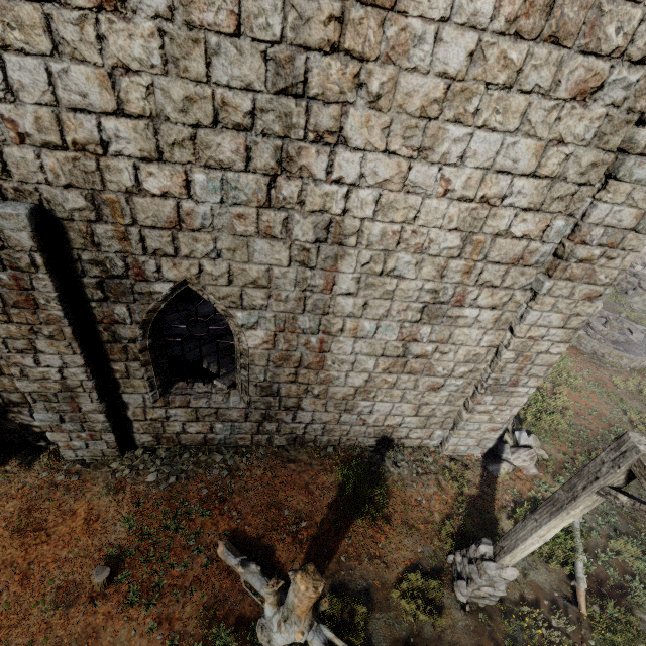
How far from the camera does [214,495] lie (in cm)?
734

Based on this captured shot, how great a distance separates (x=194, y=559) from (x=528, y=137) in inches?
362

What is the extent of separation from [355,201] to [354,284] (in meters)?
1.44

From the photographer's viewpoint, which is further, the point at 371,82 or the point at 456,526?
the point at 456,526

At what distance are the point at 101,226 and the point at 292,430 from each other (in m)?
5.95

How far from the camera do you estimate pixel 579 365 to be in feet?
40.8

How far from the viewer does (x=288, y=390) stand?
7.32 meters

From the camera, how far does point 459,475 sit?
27.4 ft

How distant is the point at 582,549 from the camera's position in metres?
7.14

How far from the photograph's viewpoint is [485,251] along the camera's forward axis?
5562 mm

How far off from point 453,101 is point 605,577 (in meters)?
9.74

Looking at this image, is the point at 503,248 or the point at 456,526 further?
the point at 456,526

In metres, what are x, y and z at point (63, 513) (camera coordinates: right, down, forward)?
(-5.41, 3.96, 6.72)

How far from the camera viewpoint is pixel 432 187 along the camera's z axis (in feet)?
15.9

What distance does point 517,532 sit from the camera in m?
5.35

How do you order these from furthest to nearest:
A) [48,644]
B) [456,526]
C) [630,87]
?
[456,526] → [48,644] → [630,87]

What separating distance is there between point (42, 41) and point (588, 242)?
7.82 meters

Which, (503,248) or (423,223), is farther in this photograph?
(503,248)

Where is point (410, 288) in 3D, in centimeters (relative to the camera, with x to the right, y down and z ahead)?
(160, -64, 590)

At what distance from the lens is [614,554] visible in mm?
7273

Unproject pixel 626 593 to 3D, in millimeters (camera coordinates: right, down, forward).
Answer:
(6302, 5610, 6711)

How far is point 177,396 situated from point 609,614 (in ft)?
32.4

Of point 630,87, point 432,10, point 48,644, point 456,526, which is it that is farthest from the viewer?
point 456,526
